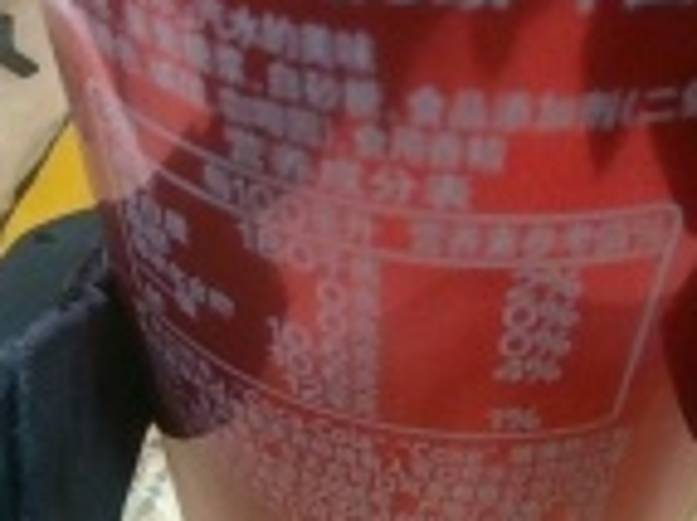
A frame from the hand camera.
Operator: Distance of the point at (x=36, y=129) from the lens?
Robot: 17.2 centimetres.
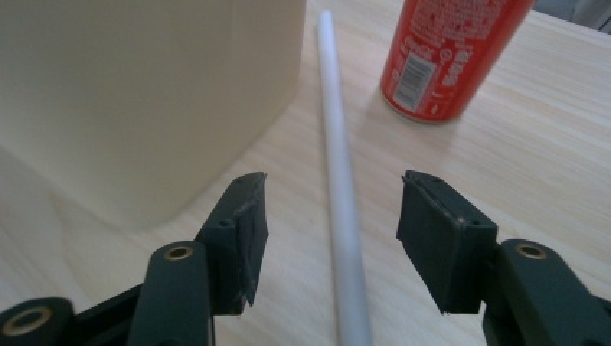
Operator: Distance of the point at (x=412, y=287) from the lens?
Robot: 13.9 centimetres.
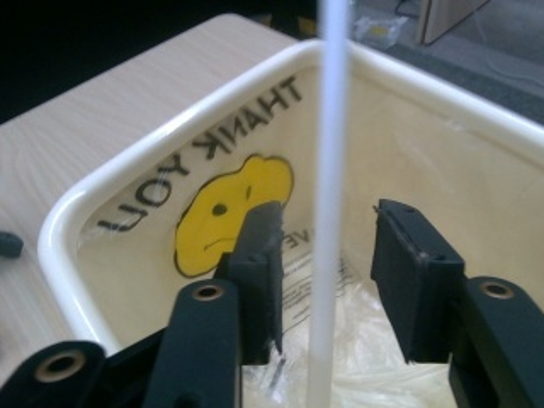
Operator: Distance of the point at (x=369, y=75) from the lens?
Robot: 17.0 centimetres.
